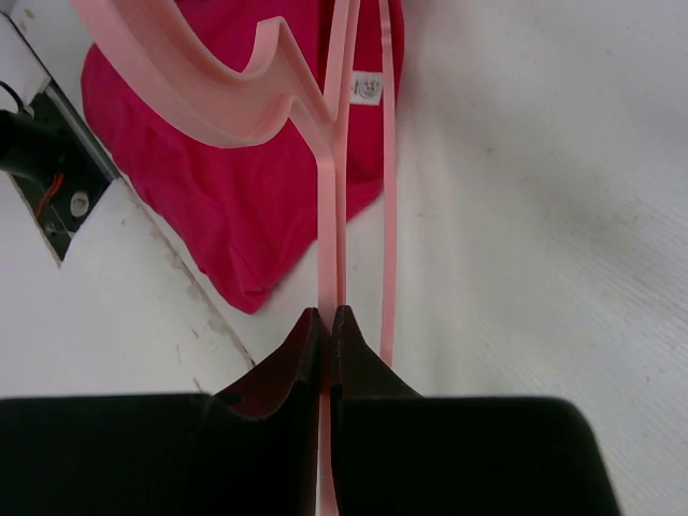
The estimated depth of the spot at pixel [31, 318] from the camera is 47 cm.
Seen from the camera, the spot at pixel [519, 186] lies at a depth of 27 cm.
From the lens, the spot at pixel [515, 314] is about 26 cm away.
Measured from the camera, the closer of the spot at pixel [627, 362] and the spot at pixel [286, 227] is the spot at pixel [627, 362].
